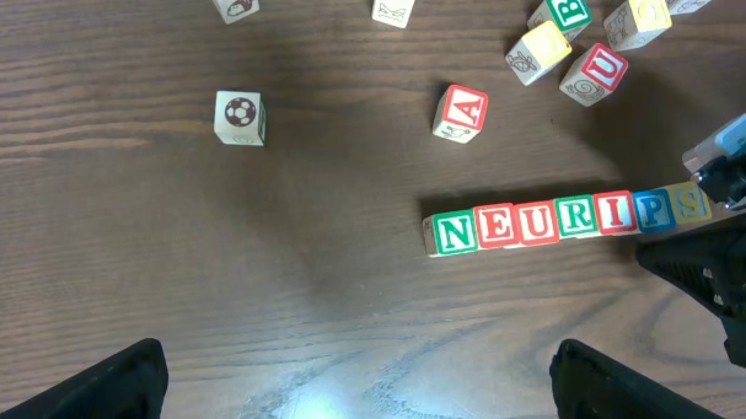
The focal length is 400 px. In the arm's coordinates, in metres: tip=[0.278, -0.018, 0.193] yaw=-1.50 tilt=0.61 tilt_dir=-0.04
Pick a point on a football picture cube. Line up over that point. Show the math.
Football picture cube: at (240, 117)
Spot straight below the gripper: (332, 308)
Error right in the image: about -0.066 m
Error up in the image: about 0.130 m
Image right, in the arm's axes = (cos(yaw), sin(yaw)) = (cos(-1.50), sin(-1.50)) = (0.071, -0.997)
Image up, in the arm's axes = (-sin(yaw), cos(yaw)) = (0.997, 0.071)
Move = error right * image right + error up * image up = -0.066 * (0.071, -0.997) + 0.130 * (0.997, 0.071) = (0.125, 0.075) m
Target = tip + move = (0.278, -0.018) + (0.125, 0.075) = (0.403, 0.057) m
Length of the move = sqrt(0.125^2 + 0.075^2) = 0.146 m
Already lined up (within 0.02 m)? 0.146 >= 0.02, so no
